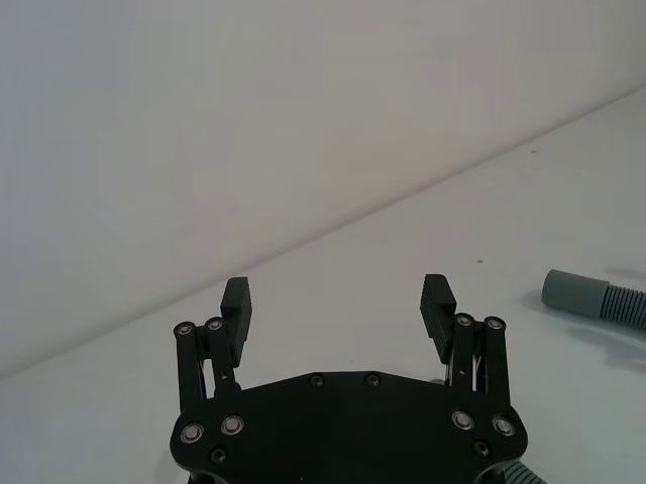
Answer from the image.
Give your best guess for how wide the grey cuff is. (Unit: cm)
Answer:
2.6
How far into the scene is the grey cuff, counting from the camera, in cm?
Answer:
27.4
